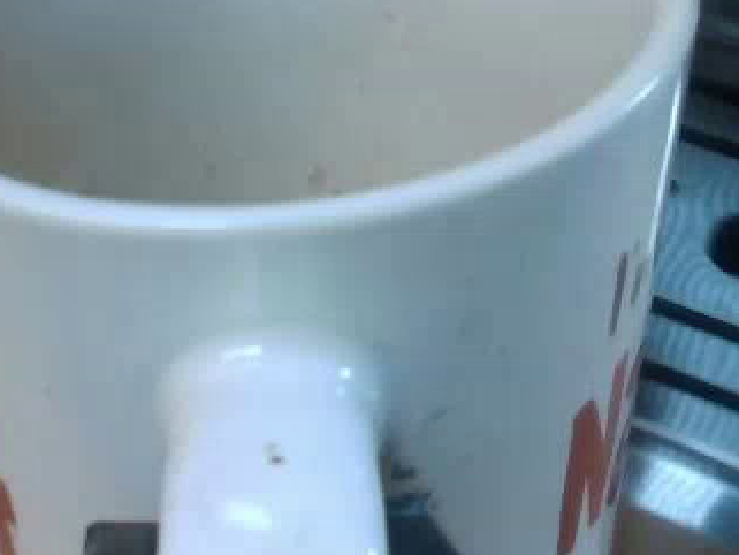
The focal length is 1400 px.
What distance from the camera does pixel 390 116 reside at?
0.607 ft

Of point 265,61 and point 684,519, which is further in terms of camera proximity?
point 684,519

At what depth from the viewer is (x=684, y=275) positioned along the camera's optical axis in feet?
1.043

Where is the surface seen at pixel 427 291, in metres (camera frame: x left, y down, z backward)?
(-0.005, 0.001, -0.118)

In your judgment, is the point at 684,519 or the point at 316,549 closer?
the point at 316,549

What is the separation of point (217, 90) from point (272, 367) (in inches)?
3.10

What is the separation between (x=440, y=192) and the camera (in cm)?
11.3

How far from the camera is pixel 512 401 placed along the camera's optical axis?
135 mm

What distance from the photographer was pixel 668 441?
296 mm

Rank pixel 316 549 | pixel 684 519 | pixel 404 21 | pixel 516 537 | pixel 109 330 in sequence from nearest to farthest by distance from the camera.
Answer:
pixel 316 549, pixel 109 330, pixel 516 537, pixel 404 21, pixel 684 519

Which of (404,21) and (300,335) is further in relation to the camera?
(404,21)

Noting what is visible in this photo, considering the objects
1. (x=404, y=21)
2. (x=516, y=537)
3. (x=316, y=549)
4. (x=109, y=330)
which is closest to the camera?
(x=316, y=549)

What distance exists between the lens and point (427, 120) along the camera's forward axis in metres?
0.183

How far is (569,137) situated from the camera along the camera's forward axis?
120 mm

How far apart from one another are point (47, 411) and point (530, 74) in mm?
73

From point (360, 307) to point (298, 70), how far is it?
2.93 inches

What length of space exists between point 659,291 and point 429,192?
0.211 metres

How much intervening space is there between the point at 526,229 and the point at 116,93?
0.074 meters

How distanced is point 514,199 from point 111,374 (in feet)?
0.122

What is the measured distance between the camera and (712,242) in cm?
32.3

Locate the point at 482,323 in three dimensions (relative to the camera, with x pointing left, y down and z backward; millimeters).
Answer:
(-10, 4, -124)

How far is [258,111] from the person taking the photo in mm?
186

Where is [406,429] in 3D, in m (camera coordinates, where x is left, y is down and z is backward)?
(-0.003, 0.014, -0.127)
